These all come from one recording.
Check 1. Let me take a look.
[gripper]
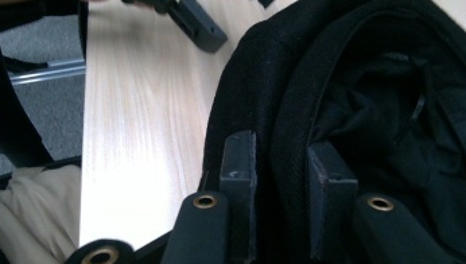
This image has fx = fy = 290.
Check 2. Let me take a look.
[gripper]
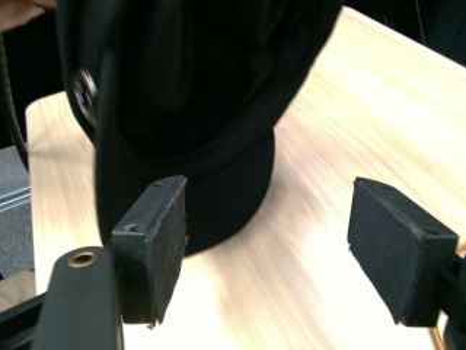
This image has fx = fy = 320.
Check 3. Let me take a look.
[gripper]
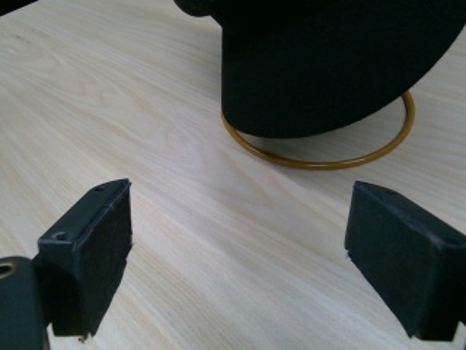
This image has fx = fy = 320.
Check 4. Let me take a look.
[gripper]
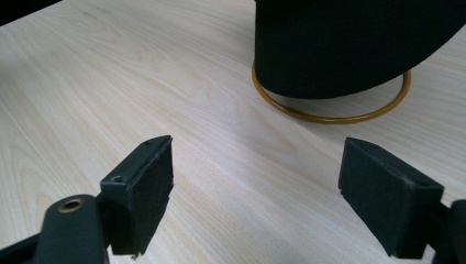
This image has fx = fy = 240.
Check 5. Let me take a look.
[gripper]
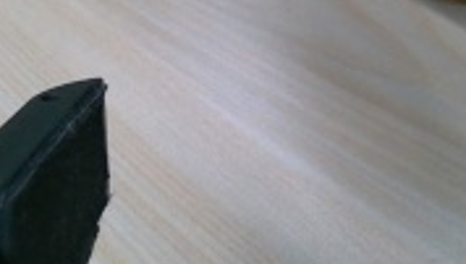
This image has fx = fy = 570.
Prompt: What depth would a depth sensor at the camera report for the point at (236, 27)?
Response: The depth is 20 cm.

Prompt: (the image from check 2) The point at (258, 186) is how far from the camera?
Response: Around 30 cm.

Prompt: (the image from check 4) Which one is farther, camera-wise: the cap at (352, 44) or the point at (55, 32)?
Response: Farther: the point at (55, 32)

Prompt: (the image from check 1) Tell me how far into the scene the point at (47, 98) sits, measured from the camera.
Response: About 113 cm from the camera.

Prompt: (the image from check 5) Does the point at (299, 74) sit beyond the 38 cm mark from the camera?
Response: no

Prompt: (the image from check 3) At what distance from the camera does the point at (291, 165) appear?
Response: Approximately 24 cm.

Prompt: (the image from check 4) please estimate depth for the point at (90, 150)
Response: It's 23 cm away.

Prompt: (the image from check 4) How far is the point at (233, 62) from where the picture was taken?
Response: Around 29 cm.

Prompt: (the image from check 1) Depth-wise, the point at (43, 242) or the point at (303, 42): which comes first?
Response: The closer one is the point at (303, 42).

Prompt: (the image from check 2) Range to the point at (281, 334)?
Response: It's 25 cm away.

